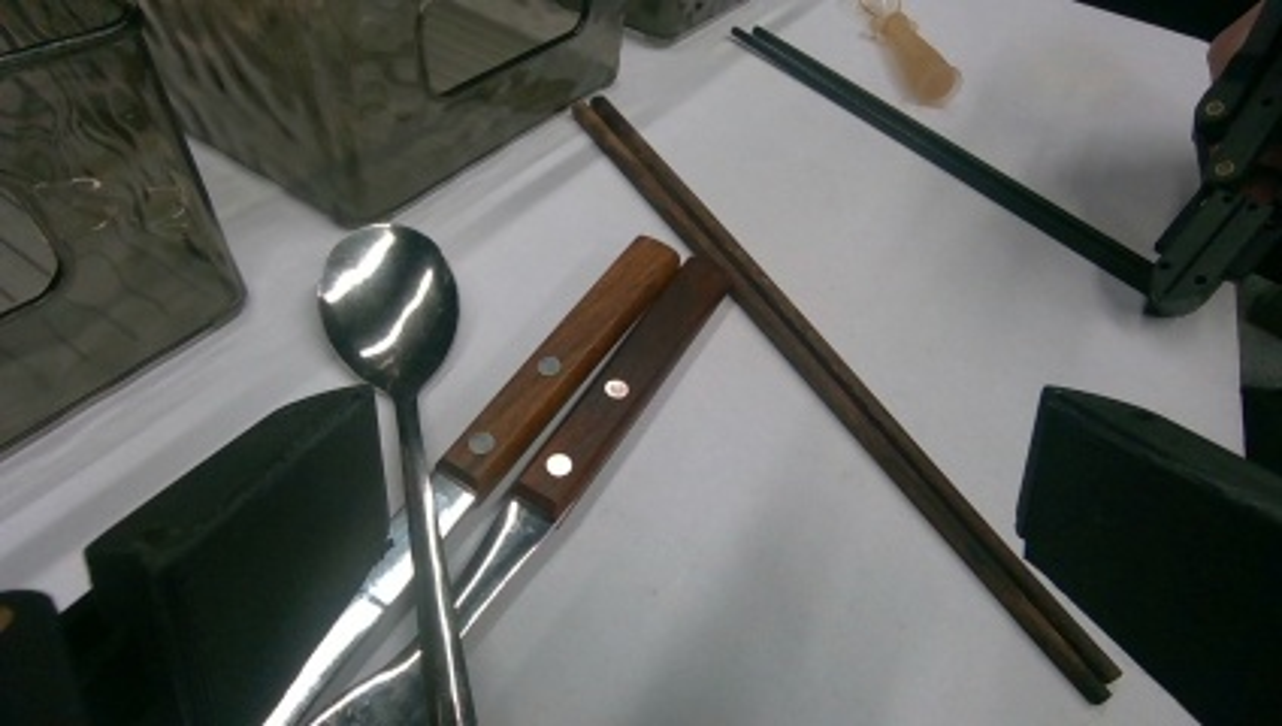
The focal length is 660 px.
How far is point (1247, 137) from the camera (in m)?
0.213
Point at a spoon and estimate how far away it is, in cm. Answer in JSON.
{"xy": [388, 294], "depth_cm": 17.4}
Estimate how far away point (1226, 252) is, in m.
0.210
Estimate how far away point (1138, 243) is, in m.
0.262
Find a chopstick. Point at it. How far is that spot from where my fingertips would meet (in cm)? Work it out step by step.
Where the fingertips would meet: pixel (700, 400), depth ≈ 11.2 cm
Chopstick: pixel (1056, 633), depth ≈ 14.6 cm
Forward = object depth - fingertip depth = 14.6 - 11.2 = 3.4 cm
Right of the fingertips ≈ 8.3 cm
Down from the fingertips ≈ 5.4 cm
Straight-line distance = √(forward² + right² + down²) = √(3.4² + 8.3² + 5.4²) = 10.5 cm
